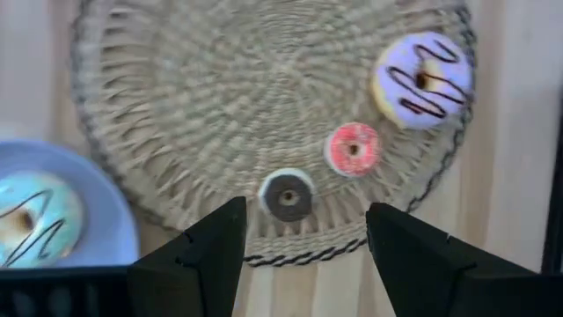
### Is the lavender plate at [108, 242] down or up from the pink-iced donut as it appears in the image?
down

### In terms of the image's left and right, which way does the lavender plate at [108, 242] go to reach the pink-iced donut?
right

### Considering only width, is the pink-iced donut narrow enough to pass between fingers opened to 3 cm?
No.

